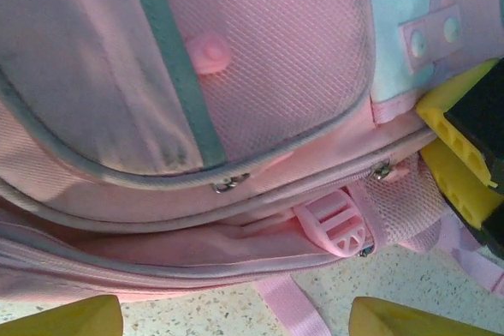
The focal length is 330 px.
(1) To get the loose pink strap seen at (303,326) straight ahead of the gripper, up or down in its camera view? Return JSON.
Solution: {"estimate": "down"}
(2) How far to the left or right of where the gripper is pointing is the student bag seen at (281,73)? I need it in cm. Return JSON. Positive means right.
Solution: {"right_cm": 1.7}
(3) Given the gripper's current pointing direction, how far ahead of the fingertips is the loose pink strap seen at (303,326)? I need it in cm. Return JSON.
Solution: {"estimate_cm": 10.2}
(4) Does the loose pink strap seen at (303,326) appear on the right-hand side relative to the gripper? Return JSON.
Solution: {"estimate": true}
